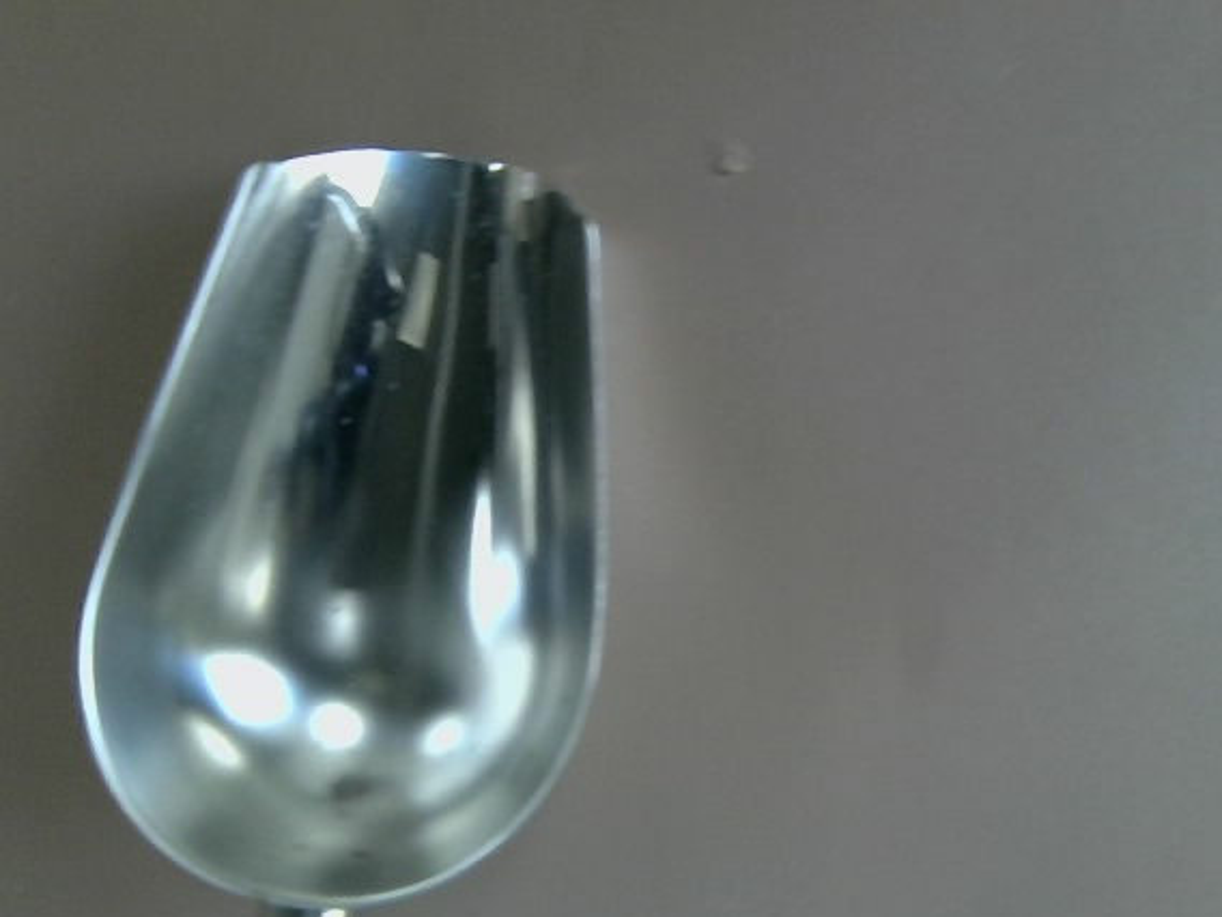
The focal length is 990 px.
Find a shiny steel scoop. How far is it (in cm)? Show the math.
Pixel: (340, 625)
Endpoints: (295, 908), (420, 154)
Size in the image = √((420 − 295)² + (908 − 154)²) = 764 px
Real size ≈ 15.0 cm
Distance = focal length × real size ÷ size in the image = 990 × 15.0 ÷ 764 = 19.4 cm
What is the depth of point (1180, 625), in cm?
22.3
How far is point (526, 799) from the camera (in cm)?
20.7
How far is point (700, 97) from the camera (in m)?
0.21
